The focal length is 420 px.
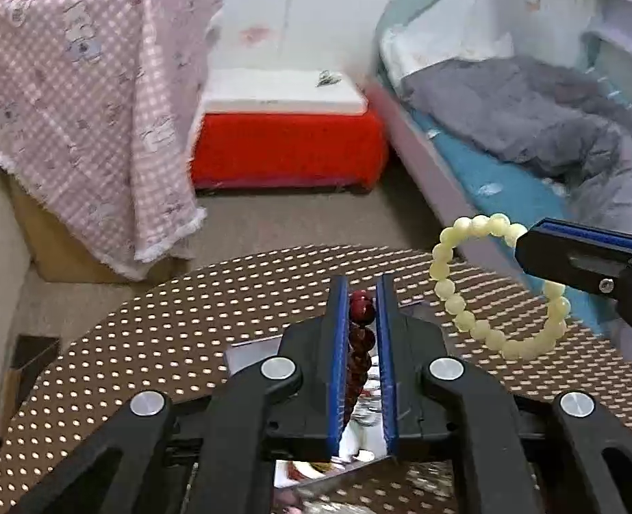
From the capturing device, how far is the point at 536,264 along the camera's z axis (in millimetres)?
140

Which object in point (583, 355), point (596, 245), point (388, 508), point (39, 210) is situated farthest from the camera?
point (39, 210)

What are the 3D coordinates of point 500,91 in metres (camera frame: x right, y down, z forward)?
(0.629, -0.552, 1.266)

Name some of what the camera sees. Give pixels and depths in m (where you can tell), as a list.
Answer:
- dark red bead bracelet [361, 341]
- red bench [291, 141]: 1.389 m
- cream bracelet [469, 307]
- cloth-covered box [85, 100]: 0.765 m
- bed [531, 141]: 1.078 m
- round brown dotted table [168, 362]: 0.303 m

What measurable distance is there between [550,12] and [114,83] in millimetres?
1851

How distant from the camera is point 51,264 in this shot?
1092mm

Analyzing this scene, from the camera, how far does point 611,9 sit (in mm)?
1415

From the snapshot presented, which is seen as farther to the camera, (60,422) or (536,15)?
(536,15)

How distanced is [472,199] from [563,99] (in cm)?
67.9

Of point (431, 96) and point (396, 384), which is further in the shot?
point (431, 96)

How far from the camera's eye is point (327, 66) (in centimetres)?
156.4

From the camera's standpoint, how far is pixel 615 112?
3.863 feet

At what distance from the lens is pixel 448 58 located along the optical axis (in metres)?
1.463

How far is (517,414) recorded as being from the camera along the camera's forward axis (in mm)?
66

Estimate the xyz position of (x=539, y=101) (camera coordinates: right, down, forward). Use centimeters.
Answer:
(73.8, -49.5, 119.3)

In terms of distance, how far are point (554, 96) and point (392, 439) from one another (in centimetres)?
157.2

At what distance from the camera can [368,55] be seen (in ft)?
5.122

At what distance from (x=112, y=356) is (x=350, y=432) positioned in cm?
18.3
